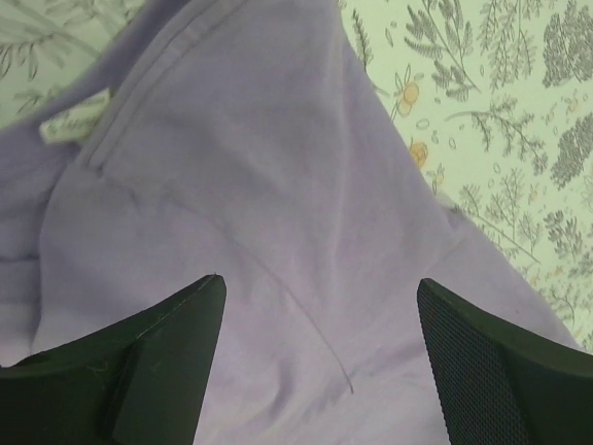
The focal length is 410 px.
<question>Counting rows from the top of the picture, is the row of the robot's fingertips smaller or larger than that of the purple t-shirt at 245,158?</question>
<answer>Larger</answer>
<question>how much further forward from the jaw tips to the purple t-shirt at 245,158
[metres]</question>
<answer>~0.065 metres</answer>
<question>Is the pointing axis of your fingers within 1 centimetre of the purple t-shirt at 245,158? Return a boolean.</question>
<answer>False</answer>
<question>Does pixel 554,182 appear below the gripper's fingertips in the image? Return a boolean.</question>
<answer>False</answer>
